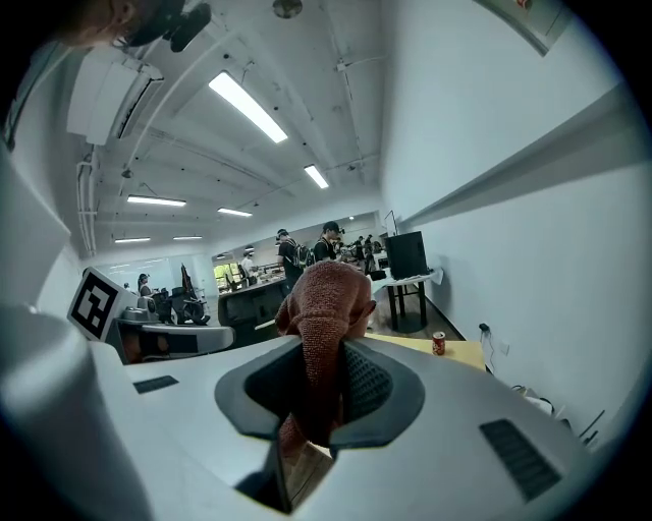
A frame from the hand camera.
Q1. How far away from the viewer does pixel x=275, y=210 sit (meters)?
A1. 5.37 metres

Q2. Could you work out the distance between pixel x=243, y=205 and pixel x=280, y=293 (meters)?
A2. 5.20 metres

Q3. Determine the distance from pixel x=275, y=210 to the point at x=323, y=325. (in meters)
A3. 5.84 metres

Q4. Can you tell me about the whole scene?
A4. The view is through a wide, round lens, looking past a pale gripper with dark jaws at a bright room with white walls and long ceiling lights. People stand and sit among desks and equipment in the background. A dark monitor sits on a table to the right, with a can on a yellowish surface nearer the camera.

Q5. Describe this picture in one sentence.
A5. A gripper holds a reddish-brown, textured piece of fabric in a white-walled office-like room with several people in the background.

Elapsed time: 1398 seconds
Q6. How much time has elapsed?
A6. 1398 seconds

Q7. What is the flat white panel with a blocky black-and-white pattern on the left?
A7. It looks like a printed square marker, the kind cameras use for tracking.

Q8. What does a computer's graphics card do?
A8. It processes and produces the images that are shown on the screen.

